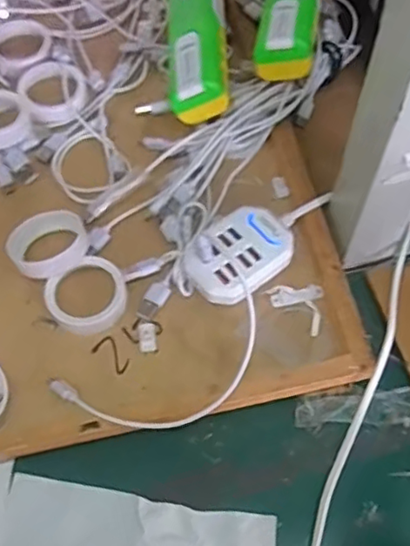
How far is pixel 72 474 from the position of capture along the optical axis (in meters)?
0.366

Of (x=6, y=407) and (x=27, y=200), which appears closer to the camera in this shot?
(x=6, y=407)

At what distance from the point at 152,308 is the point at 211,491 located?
12.7 cm

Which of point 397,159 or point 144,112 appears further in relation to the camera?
point 144,112

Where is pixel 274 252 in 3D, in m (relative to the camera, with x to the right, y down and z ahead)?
(0.047, -0.013, 0.404)

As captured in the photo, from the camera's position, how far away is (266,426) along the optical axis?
0.382m

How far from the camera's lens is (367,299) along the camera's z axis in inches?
16.65

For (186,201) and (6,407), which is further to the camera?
(186,201)

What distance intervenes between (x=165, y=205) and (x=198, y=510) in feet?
0.701

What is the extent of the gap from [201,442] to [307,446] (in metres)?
0.068

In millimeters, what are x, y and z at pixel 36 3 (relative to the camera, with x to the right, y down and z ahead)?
(-149, -238, 567)

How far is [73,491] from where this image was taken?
0.358 m

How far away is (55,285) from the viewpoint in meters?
0.412

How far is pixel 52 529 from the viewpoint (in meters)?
0.348

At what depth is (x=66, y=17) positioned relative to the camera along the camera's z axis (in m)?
0.550

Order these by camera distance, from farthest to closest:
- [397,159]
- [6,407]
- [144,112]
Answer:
[144,112]
[6,407]
[397,159]

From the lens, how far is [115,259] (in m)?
0.441

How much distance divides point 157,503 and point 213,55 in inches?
12.71

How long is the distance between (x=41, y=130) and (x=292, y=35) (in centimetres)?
20.4

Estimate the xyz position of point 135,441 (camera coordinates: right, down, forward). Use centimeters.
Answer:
(-4.4, 10.6, 37.2)

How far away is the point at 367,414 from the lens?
380 millimetres

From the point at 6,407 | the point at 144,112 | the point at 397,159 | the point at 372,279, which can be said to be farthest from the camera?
the point at 144,112

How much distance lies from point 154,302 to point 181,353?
40 millimetres
